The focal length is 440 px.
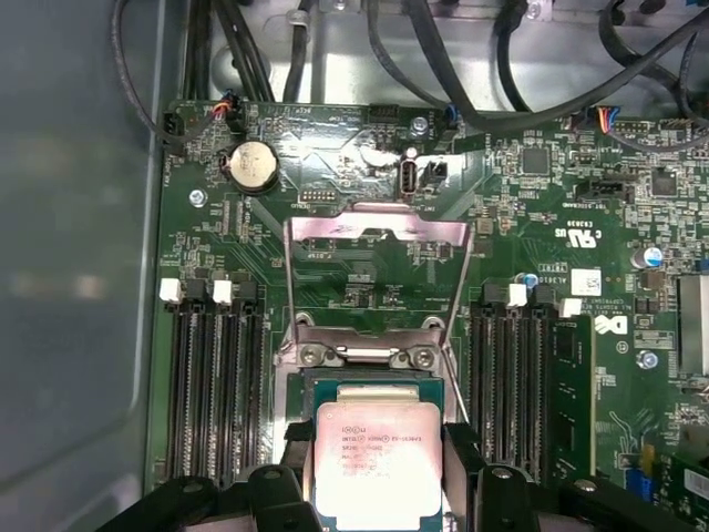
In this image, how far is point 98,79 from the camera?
5.66 inches

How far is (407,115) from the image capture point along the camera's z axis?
0.638 ft

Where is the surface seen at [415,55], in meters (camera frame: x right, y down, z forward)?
(0.030, -0.104, 0.209)

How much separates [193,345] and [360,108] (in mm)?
125

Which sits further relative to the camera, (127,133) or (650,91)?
(650,91)

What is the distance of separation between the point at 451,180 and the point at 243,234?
94mm

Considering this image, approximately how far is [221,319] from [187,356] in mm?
21

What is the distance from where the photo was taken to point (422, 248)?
0.624 feet

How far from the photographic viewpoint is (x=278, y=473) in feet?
0.354

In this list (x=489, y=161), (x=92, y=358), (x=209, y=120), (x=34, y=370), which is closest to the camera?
(x=34, y=370)

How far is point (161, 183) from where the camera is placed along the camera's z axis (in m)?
0.190

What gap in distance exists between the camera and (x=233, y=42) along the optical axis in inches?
7.99

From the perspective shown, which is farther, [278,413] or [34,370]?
[278,413]

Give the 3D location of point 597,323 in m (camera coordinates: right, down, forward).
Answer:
(0.106, 0.022, 0.189)

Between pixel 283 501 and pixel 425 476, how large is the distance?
6.6 centimetres

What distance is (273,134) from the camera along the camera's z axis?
0.192m

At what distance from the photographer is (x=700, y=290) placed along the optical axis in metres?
0.179
